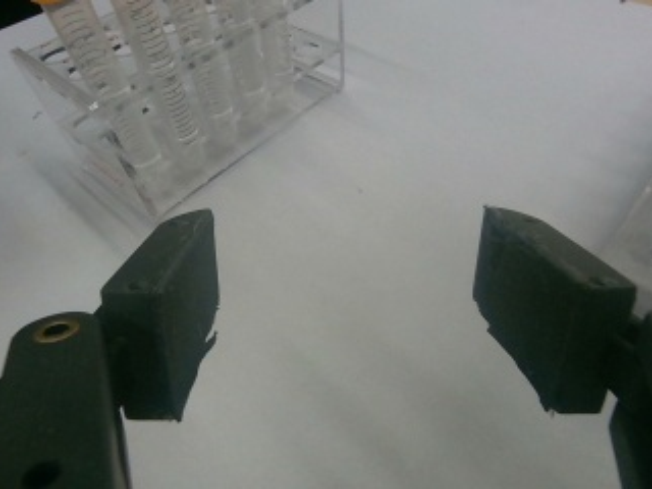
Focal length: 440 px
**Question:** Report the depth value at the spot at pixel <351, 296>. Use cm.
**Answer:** Approximately 20.0 cm.

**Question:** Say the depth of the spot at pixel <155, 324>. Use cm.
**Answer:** The camera is 7.0 cm from the spot at pixel <155, 324>.

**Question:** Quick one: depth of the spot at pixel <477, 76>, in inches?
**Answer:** 11.7 in, roughly.

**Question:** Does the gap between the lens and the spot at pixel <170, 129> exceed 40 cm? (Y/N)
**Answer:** N

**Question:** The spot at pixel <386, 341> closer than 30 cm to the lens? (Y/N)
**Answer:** Y

